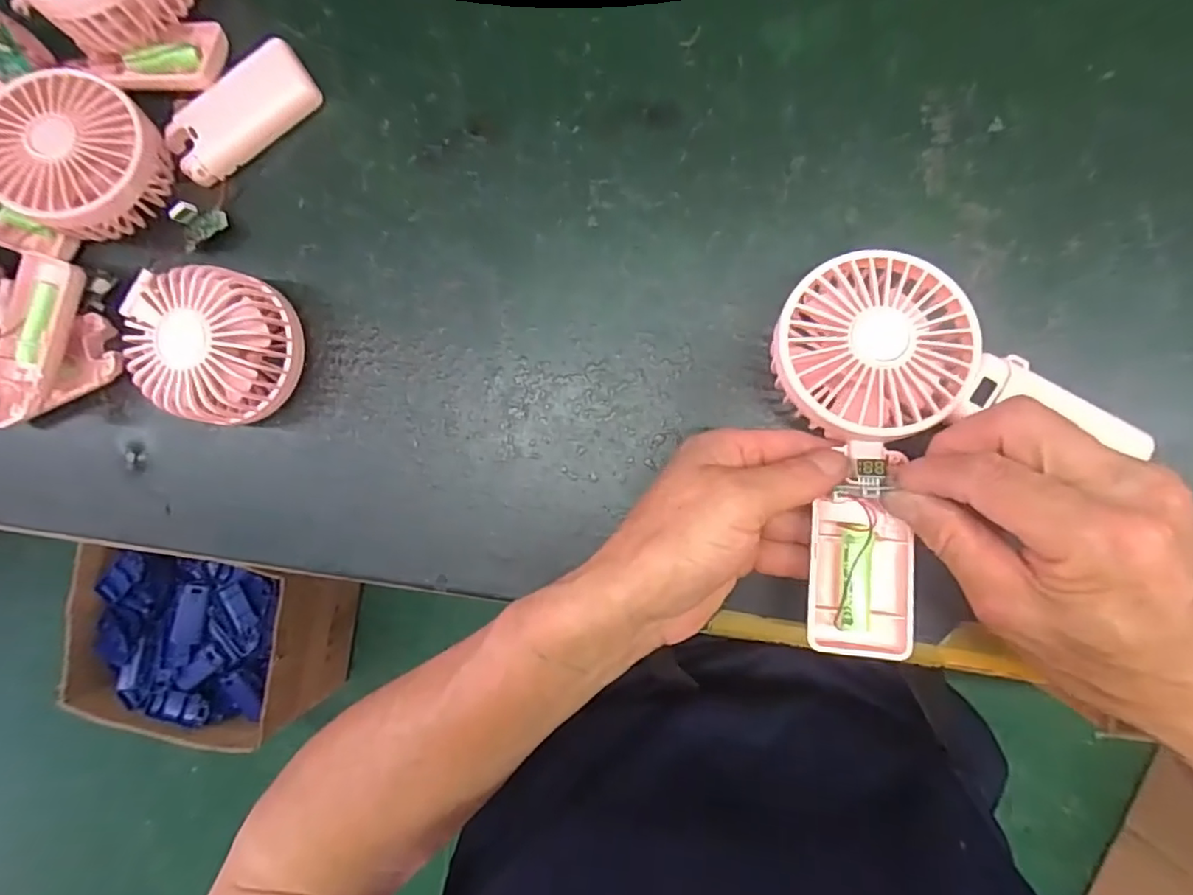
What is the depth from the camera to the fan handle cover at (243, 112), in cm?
35.0
